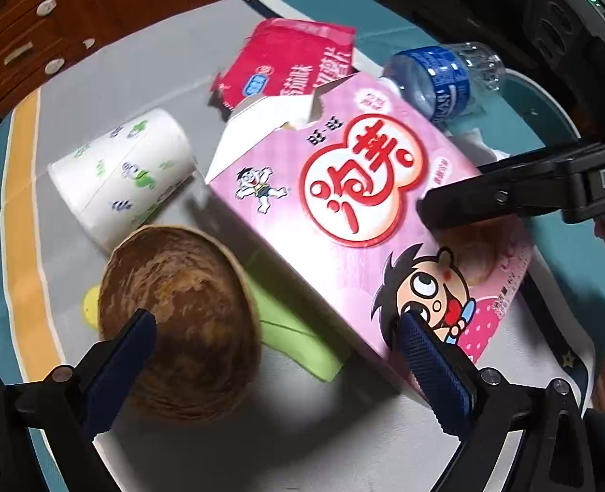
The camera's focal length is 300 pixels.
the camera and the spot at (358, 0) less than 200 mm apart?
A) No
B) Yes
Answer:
A
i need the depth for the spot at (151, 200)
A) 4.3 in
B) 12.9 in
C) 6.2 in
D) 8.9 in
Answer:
C
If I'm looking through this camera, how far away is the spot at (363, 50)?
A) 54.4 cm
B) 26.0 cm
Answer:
B
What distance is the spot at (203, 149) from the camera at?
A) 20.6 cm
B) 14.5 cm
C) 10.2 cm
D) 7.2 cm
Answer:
A
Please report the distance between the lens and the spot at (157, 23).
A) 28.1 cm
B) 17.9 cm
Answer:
A
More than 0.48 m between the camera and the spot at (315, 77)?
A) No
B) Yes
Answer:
A
